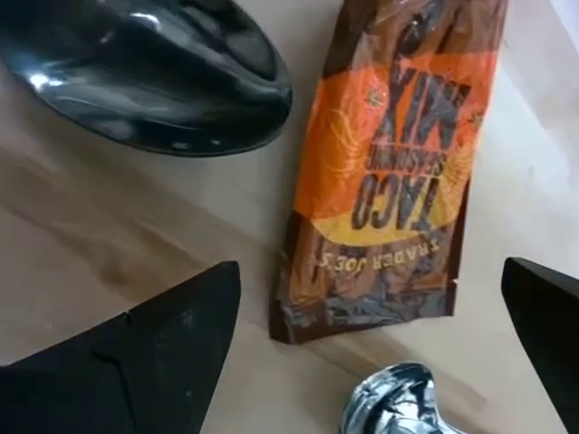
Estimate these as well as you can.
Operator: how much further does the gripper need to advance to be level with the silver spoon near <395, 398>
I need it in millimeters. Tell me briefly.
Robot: Around 10 millimeters to go.
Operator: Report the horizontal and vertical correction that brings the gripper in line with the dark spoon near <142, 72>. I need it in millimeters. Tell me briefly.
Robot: 53 millimeters to the left and 55 millimeters up should do it.
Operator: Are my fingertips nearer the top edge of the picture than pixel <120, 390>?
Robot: Yes.
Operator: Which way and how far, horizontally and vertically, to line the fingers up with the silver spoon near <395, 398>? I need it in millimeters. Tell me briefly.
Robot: The move is 7 millimeters to the right and 53 millimeters down.
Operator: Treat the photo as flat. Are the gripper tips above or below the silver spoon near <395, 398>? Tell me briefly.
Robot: In the photo, the gripper tips are above the silver spoon near <395, 398>.
